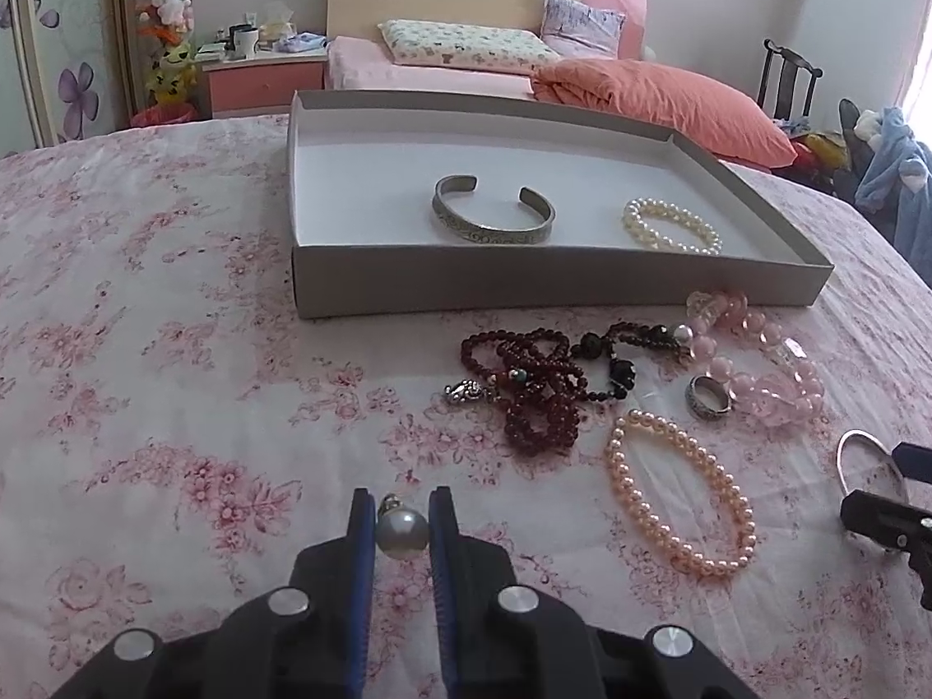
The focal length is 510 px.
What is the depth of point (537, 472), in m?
0.16
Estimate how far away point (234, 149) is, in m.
0.31
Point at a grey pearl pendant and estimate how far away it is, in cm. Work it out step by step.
Position in the image: (402, 534)
Edges: (401, 502), (401, 557)
Apparent size = 557 - 502 = 55 px
Physical size ≈ 1.4 cm
Distance from the camera = focal length × physical size / apparent size = 510 × 1.4 / 55 = 13.0 cm
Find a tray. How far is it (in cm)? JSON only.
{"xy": [553, 281], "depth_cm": 20.1}
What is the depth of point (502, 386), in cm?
17.7
